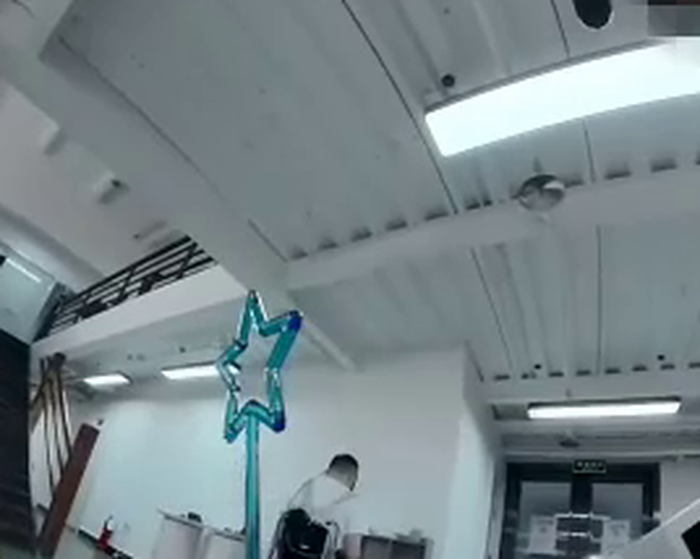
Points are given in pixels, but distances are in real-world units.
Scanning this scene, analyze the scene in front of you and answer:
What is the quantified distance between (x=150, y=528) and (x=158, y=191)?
3.445m

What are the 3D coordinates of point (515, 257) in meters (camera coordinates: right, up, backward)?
(0.957, 0.148, -2.339)

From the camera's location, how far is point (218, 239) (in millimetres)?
2244

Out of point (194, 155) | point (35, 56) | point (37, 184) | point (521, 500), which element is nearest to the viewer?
point (35, 56)

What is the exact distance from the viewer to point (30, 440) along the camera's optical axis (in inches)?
124.19

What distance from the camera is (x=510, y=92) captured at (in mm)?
1330

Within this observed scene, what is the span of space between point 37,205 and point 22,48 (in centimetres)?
616.6

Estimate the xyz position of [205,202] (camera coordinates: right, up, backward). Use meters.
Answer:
(-0.799, 0.464, -2.170)

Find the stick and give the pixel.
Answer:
(252, 495)

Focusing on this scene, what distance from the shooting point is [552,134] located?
69.14 inches

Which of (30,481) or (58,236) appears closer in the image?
(30,481)

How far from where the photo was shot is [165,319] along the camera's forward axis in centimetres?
307.1

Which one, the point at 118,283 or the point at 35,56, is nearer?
the point at 35,56

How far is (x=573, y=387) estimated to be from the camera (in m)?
3.168

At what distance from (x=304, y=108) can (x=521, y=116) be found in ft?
3.011

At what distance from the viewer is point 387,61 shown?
161.2cm

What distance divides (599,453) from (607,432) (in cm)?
40.0

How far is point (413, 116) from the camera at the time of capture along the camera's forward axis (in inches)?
70.70
